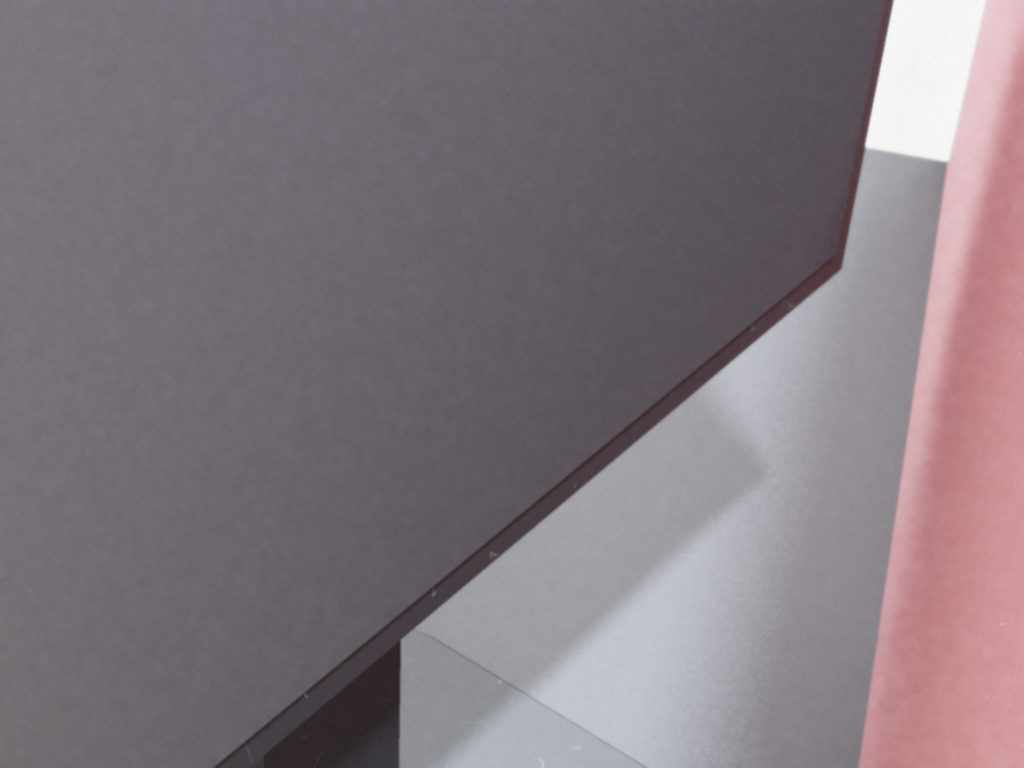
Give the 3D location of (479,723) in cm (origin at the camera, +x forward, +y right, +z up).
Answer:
(57.7, -1.1, -11.6)

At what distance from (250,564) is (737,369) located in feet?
1.393

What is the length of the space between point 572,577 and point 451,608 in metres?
0.050

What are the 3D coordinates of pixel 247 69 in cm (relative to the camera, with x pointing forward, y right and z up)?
(31.1, -4.9, 5.8)

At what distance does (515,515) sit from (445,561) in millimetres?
32

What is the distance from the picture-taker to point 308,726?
0.451 metres

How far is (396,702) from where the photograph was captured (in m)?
0.487

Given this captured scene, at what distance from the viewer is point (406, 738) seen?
57.0cm

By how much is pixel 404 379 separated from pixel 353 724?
12.2 cm

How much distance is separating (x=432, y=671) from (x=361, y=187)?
0.919 ft

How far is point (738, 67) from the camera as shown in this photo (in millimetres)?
477

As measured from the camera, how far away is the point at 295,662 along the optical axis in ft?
1.352

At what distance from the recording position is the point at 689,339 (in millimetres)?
527

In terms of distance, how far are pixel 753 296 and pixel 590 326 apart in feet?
0.346

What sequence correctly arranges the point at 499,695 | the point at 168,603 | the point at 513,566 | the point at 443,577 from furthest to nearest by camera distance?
the point at 513,566
the point at 499,695
the point at 443,577
the point at 168,603

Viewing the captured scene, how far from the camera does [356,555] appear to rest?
0.415 meters

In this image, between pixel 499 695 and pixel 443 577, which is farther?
pixel 499 695

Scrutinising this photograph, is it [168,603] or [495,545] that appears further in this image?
[495,545]

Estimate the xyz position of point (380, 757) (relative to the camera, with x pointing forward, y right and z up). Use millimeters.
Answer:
(493, -39, -110)

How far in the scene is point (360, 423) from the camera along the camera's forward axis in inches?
15.43

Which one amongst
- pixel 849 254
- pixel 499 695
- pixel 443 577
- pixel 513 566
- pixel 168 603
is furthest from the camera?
pixel 849 254

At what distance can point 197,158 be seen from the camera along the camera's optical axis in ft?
1.018

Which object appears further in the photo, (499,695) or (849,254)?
(849,254)
